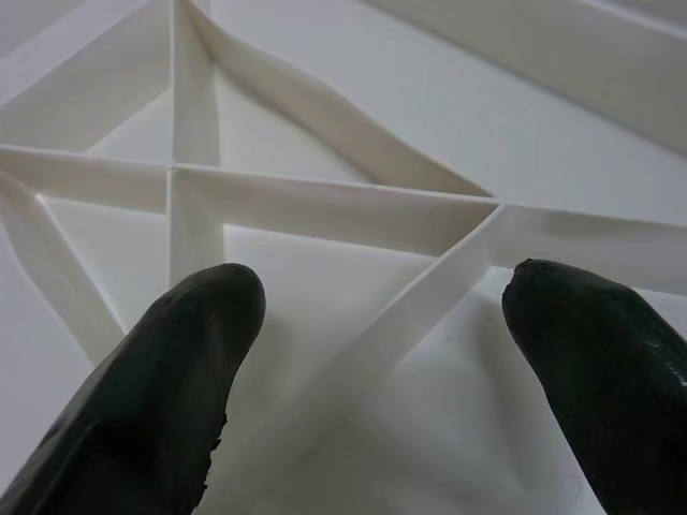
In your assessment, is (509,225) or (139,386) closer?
(139,386)

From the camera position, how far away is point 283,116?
0.511 ft

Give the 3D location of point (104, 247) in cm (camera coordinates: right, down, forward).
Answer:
(-8.2, -0.5, 14.2)

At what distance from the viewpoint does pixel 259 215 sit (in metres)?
0.132

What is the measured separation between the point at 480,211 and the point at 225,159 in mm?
94

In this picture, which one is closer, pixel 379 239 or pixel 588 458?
pixel 588 458

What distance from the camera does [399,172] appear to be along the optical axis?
12.8 centimetres

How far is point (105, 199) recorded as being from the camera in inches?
5.67

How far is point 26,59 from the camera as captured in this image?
0.187m

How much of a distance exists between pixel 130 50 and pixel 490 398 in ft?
0.541

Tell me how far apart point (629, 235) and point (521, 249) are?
0.95 inches

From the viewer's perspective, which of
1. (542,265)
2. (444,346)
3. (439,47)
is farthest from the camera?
(439,47)

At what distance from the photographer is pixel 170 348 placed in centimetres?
6.4

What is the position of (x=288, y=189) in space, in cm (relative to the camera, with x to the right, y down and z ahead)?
(-1.7, -2.0, 12.1)

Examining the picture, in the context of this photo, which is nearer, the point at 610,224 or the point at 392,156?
the point at 610,224

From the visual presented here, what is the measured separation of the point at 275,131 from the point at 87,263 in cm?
7.8

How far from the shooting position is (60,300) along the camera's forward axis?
12.7cm

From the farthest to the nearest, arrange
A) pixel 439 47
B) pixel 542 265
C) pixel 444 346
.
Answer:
pixel 439 47 > pixel 444 346 > pixel 542 265

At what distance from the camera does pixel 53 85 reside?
0.146m

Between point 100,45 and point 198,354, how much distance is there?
13.5 cm

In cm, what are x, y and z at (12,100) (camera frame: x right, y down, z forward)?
(-11.8, -5.6, 14.8)

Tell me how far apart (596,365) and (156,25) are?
0.556 feet

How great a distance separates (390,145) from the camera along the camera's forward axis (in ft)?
0.413
